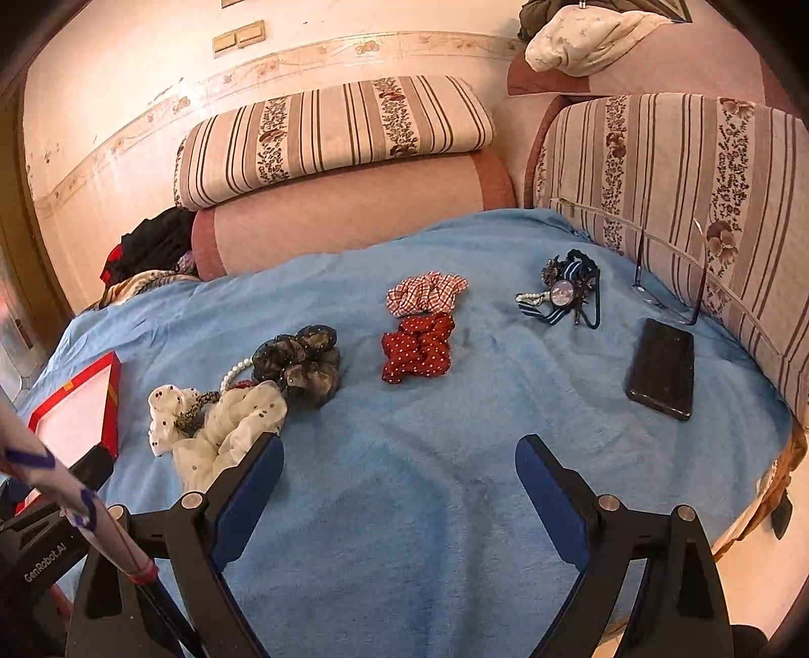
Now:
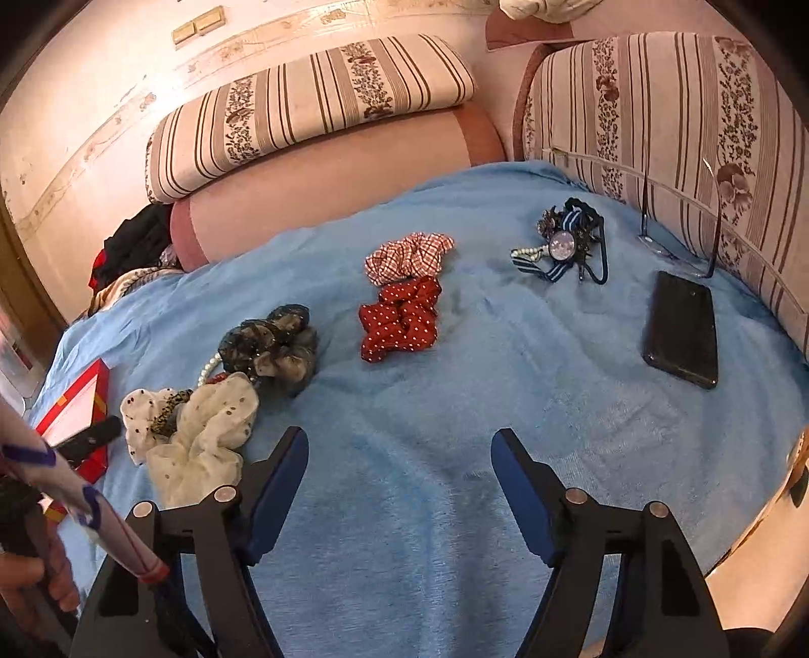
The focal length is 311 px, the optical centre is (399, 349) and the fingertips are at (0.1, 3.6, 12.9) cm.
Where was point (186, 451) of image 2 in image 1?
[214, 447]
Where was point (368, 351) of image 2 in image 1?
[390, 373]
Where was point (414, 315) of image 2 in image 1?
[432, 345]
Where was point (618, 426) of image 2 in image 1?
[599, 448]
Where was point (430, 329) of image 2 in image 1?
[445, 359]
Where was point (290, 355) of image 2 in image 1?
[318, 370]
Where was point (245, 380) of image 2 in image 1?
[275, 389]
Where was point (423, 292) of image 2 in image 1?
[440, 326]
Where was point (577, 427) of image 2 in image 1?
[564, 446]
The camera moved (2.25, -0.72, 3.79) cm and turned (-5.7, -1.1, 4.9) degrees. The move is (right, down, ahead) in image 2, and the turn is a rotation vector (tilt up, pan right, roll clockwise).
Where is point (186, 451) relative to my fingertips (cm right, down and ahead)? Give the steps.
Match in image 1: (214, 447)
Lens distortion: too large to triangulate
Estimated depth ≈ 19.8 cm
Right of the camera ≈ -17.2 cm
Down from the camera ≈ 8.3 cm
From the fingertips = (right, down, depth) - fingertips = (-17.2, 8.3, 19.8) - (0.1, 3.6, 12.9) = (-17.3, 4.7, 6.9) cm
If I closed now, would that point be between the fingertips? no
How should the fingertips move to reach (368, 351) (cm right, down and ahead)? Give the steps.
Match in image 1: (390, 373)
Lens distortion: small
With the camera's turn undone = (390, 373) rotated by (5.7, 1.1, -4.9) degrees = (397, 342)
Disparity in x = 397 - 368 = 29 px
Pixels from centre = 397 - 399 = -2 px
Depth = (focal length * move right - pixels from centre * move ahead) / disparity = (311 * 2.25 - (-2) * 3.79) / 29 = (699.75 - (-7.58)) / 29 = 707.33 / 29 = 24.4 cm
Right of the camera = (x - centre x) * depth / focal length = (368 - 399) * 24.4 / 311 = -2.4 cm
Down from the camera = (y - centre y) * depth / focal length = (351 - 349) * 24.4 / 311 = 0.2 cm
From the fingertips = (right, down, depth) - fingertips = (-2.4, 0.2, 24.4) - (0.1, 3.6, 12.9) = (-2.5, -3.4, 11.5) cm
If I closed now, would that point be between the fingertips? no
